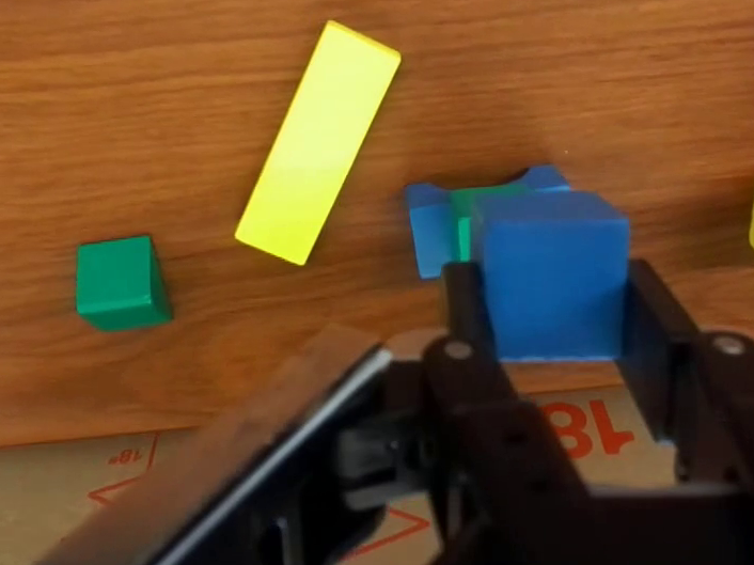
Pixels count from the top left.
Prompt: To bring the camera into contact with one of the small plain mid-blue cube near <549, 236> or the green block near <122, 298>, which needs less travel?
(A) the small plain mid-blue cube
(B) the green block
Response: A

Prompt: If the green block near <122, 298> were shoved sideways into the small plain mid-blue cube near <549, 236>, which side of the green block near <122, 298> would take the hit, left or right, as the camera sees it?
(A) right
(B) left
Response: A

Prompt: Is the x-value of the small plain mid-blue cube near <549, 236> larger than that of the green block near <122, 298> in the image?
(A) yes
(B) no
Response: A

